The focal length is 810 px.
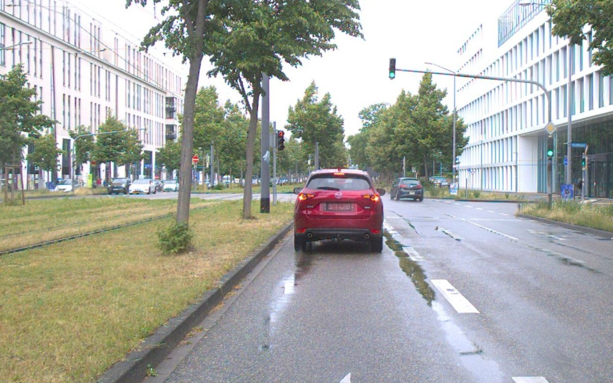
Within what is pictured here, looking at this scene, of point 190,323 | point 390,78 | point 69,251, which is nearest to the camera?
point 190,323

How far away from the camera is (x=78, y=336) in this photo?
6853 mm

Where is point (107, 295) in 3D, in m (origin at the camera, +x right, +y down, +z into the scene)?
(-2.18, 1.09, 9.08)

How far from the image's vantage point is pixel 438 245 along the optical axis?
59.9 feet

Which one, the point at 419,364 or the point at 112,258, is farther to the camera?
the point at 112,258

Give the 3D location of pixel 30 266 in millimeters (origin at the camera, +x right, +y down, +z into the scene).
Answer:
(-4321, 1112, 13014)

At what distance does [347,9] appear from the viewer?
78.5 ft

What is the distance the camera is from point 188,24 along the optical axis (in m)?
14.2

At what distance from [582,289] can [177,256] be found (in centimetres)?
660

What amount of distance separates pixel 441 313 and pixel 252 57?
49.1 ft

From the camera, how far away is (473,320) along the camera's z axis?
28.0 ft

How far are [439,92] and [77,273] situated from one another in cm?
6876

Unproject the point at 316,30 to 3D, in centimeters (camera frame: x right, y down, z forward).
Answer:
(30, -436, 2289)

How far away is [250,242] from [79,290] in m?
6.62

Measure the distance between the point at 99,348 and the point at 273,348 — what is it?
1538mm

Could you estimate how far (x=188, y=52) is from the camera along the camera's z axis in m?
13.8

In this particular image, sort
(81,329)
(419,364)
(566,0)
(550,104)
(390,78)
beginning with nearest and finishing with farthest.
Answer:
1. (419,364)
2. (81,329)
3. (566,0)
4. (390,78)
5. (550,104)

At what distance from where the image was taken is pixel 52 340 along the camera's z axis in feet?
22.4

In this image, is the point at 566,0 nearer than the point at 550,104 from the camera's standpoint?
Yes

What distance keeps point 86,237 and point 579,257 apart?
35.1 feet

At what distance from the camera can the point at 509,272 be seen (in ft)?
43.1

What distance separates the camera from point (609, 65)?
25.0m

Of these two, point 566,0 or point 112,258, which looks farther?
point 566,0
